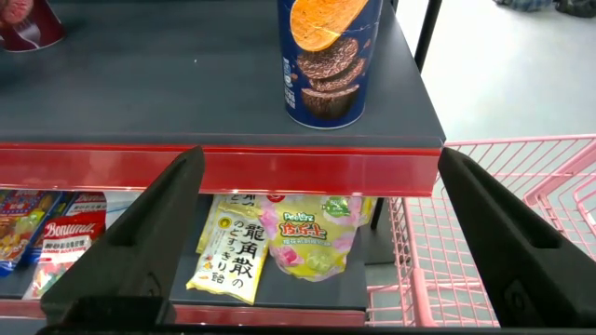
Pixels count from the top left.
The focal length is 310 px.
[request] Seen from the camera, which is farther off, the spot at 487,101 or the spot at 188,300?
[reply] spot at 487,101
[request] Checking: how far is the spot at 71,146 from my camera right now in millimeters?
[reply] 237
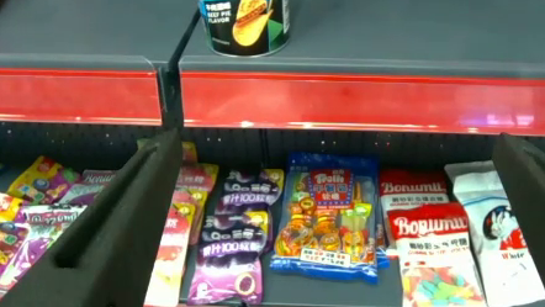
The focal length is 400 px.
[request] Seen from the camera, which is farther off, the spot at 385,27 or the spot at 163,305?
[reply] spot at 163,305
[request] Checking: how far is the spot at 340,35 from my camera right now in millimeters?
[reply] 317
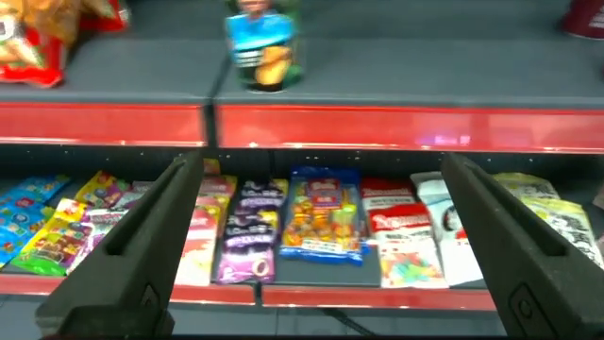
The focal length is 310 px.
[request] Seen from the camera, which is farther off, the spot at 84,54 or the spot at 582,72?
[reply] spot at 84,54
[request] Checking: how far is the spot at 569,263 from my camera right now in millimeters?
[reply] 75
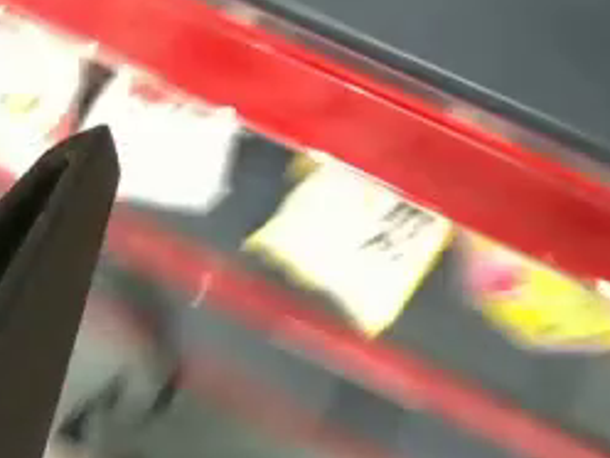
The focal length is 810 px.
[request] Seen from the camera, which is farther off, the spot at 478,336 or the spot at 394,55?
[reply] spot at 478,336
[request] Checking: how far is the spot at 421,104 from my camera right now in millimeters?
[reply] 247
